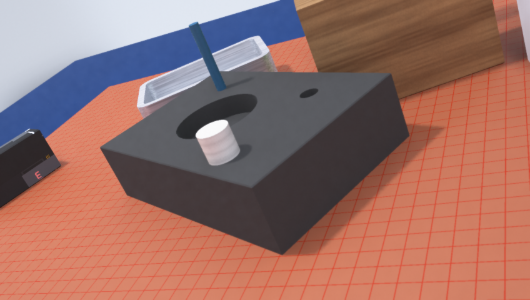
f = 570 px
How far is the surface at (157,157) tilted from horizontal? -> 0 deg
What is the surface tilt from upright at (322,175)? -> 0 deg
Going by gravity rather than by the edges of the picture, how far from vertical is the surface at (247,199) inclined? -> 0 deg
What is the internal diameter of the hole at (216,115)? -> 2 in
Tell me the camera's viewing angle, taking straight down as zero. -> 65 deg
